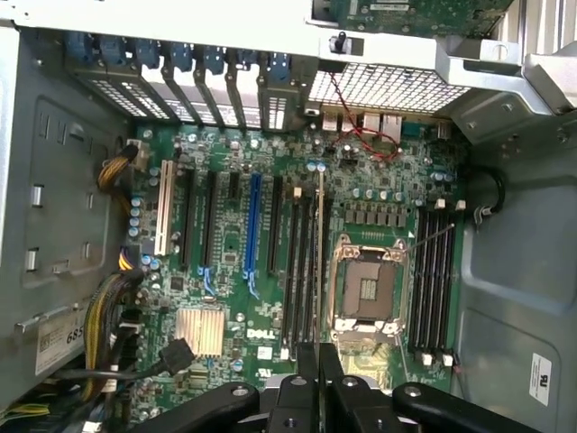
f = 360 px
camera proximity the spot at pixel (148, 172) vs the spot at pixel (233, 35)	the spot at pixel (233, 35)
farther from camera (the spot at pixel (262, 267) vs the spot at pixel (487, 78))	the spot at pixel (262, 267)
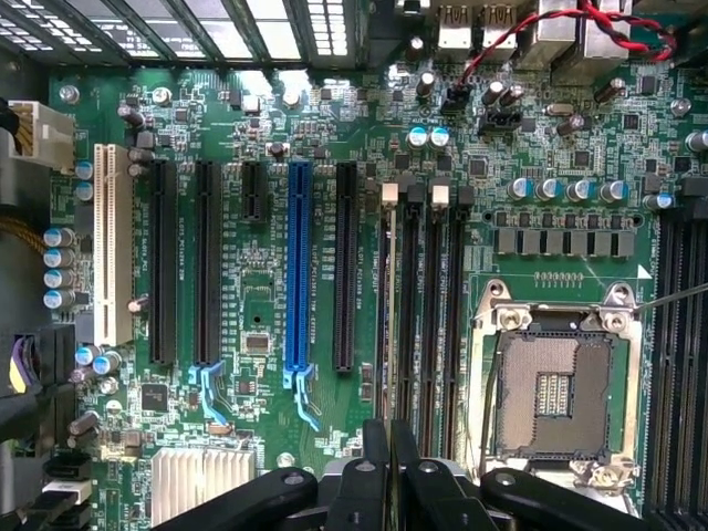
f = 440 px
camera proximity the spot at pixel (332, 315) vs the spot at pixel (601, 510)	the spot at pixel (601, 510)
